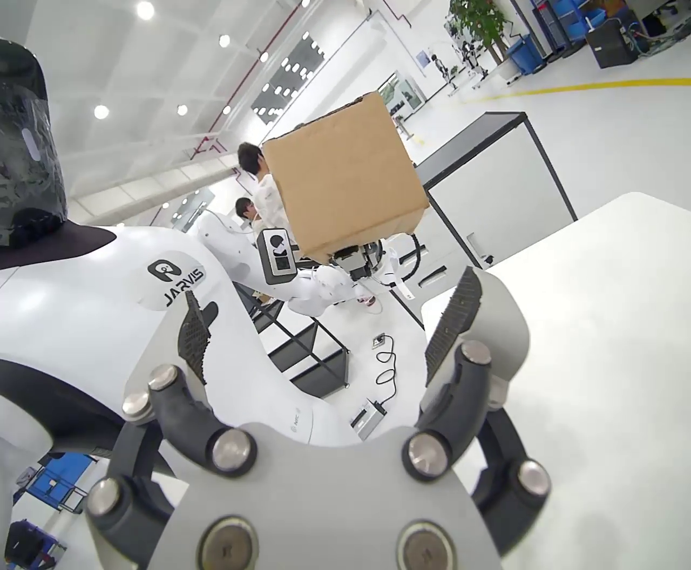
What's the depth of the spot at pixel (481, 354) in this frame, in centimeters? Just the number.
7

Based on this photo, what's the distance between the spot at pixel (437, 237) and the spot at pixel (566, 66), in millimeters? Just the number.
4457

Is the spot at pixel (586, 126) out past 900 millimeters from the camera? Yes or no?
Yes

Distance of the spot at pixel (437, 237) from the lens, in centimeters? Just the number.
104

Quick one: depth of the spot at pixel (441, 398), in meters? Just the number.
0.07

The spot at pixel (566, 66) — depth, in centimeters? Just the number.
317

